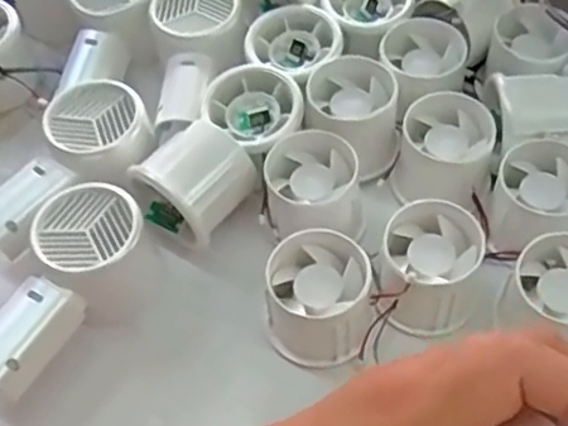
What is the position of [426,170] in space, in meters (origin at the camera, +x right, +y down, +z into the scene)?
(0.080, -0.024, 0.426)

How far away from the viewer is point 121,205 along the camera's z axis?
0.402 m

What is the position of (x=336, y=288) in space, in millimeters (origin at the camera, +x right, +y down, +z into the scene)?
(26, 38, 380)

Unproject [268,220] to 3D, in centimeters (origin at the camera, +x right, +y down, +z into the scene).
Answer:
(-0.8, 0.4, 42.0)

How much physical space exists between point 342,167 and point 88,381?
0.176 metres

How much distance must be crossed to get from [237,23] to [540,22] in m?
0.187

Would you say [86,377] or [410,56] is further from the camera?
[410,56]

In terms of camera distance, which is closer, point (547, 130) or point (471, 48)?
point (547, 130)

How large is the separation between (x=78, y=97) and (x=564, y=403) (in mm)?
330

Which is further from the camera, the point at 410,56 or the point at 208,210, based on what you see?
the point at 410,56

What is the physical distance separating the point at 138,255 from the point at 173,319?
0.040m

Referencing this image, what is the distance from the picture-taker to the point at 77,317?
397 millimetres

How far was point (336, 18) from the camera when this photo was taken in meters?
0.468

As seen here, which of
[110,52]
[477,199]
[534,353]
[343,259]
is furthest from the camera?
[110,52]

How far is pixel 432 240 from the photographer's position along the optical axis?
0.389m

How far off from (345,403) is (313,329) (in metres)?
0.128

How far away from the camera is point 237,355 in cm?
41.7

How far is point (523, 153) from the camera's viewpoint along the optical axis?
41.0 centimetres

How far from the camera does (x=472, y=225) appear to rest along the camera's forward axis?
383mm

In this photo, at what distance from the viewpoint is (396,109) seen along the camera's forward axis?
0.437 metres

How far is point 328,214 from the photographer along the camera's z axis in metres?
0.403

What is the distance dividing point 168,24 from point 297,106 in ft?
0.347

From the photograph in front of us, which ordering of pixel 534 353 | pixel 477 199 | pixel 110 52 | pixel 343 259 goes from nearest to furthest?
pixel 534 353 < pixel 343 259 < pixel 477 199 < pixel 110 52
